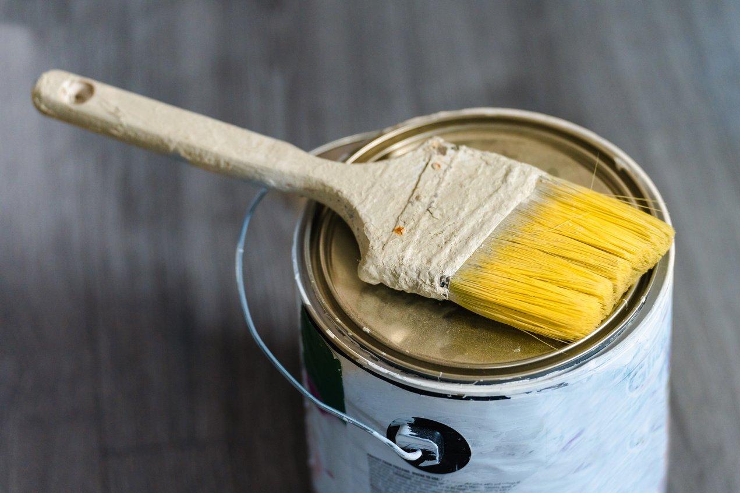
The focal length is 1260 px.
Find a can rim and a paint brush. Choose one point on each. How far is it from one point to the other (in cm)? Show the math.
Can rim: at (488, 382), depth ~ 49.9 cm
Paint brush: at (418, 212), depth ~ 53.3 cm
Gap in the image plane ~ 7.4 cm
Depth gap = 53.3 - 49.9 = 3.4 cm
Total distance = sqrt(gap in the image plane**2 + depth gap**2) = sqrt(7.4**2 + 3.4**2) = 8.1 cm
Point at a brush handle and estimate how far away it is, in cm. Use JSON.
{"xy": [188, 136], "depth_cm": 55.4}
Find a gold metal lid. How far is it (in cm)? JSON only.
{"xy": [446, 321], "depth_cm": 52.6}
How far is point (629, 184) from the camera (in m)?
0.567
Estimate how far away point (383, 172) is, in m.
0.548
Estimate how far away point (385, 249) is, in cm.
52.2
